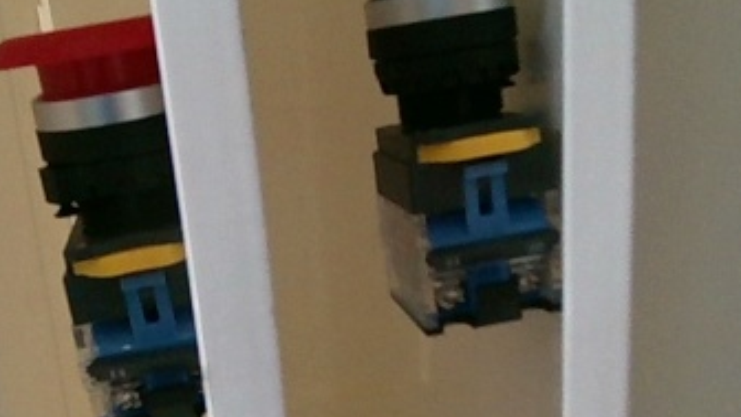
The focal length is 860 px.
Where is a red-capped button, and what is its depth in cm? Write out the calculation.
Location: (91, 60)
Opposite edges: (69, 28), (80, 96)
Size in the image = sqrt((80 - 69)^2 + (96 - 28)^2) = 69 px
True size: about 1.2 cm
Depth = focal length * true size / size in the image = 860 * 1.2 / 69 = 15.0 cm
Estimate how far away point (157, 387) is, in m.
0.163
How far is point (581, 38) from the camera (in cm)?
14.0
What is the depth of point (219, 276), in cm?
12.5
